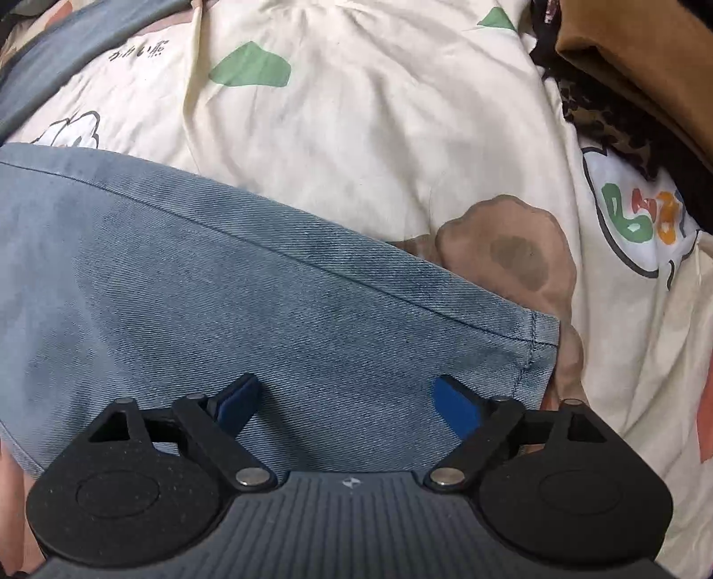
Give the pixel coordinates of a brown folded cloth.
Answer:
(637, 71)

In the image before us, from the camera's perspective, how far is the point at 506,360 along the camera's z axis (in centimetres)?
12.9

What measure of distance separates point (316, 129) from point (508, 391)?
0.570 feet

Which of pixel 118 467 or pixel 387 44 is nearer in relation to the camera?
pixel 118 467

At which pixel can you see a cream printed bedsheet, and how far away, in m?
[357,134], 0.175 m

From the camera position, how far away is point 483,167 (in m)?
0.17

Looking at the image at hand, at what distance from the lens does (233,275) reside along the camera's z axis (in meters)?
0.14

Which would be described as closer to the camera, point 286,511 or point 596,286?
point 286,511

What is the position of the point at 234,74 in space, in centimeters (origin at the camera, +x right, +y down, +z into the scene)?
(-8.8, -17.3, 19.0)

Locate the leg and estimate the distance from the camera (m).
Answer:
(542, 343), 0.127 m

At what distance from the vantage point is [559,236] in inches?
5.86

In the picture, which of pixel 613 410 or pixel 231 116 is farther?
pixel 231 116

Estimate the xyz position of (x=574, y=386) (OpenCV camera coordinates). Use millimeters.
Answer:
(118, 42, 145)

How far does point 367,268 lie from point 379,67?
159 millimetres

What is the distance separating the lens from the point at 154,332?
0.13m

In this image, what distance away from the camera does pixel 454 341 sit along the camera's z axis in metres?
0.13

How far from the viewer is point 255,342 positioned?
133 millimetres

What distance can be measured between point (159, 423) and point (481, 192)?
17.8 centimetres

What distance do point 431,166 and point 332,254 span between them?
87 millimetres

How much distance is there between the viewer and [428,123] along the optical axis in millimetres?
176
